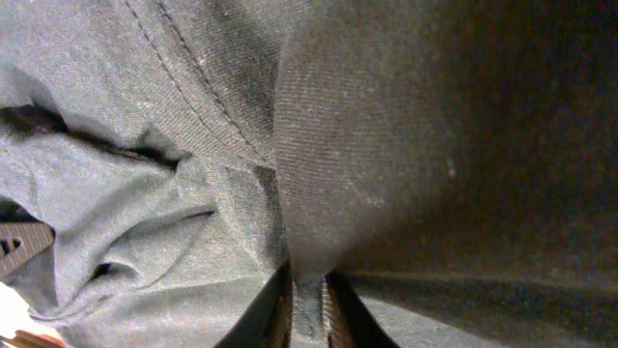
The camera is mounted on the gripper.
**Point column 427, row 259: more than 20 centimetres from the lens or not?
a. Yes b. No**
b

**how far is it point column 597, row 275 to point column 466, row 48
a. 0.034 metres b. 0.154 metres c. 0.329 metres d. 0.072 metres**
d

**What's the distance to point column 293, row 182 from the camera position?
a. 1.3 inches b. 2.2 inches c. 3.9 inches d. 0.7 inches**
c

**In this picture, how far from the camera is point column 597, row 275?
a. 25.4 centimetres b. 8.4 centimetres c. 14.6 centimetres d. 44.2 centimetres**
b

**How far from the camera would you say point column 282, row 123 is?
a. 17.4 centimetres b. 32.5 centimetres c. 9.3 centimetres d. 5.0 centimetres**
c

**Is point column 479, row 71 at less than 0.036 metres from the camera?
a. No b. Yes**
a

